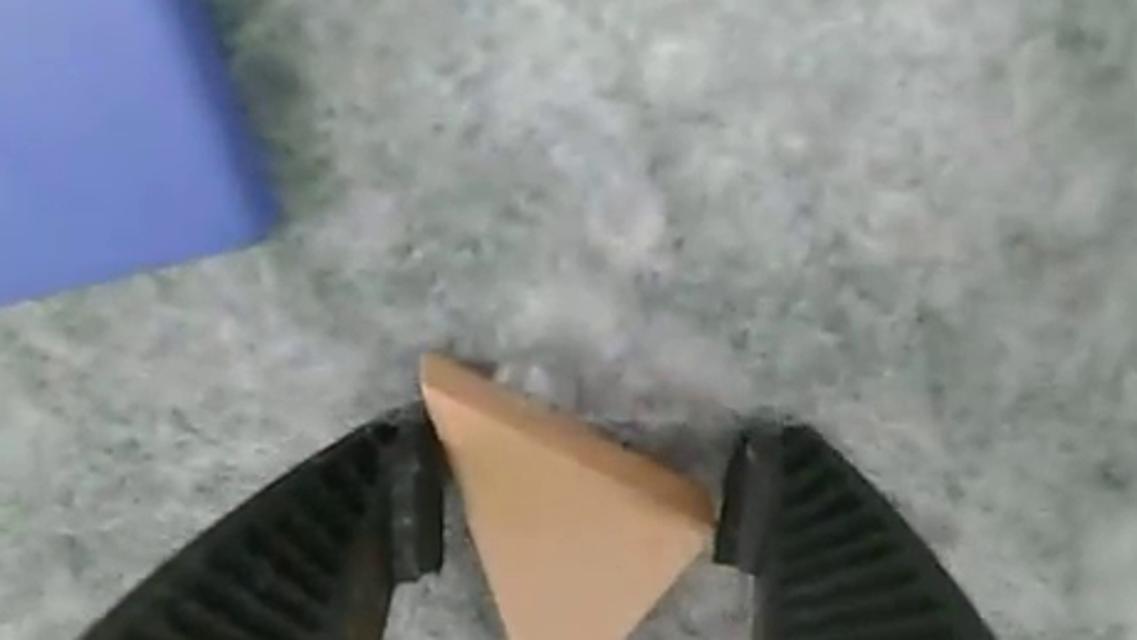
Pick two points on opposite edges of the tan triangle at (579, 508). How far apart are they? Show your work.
Actual size ≈ 2.3 cm
Edges: (474, 546), (679, 474)
Size in the image = √((679 - 474)² + (546 - 474)²) = 217 px
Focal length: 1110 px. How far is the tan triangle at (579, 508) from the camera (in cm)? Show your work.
Depth = focal length · actual size / size in the image = 1110 · 2.3 / 217 = 11.8 cm
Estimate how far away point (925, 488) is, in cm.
12.4
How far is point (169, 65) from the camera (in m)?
0.09
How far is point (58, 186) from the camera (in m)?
0.10
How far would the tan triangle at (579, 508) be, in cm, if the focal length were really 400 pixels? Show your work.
Depth = focal length · actual size / size in the image = 400 · 2.3 / 217 = 4.2 cm
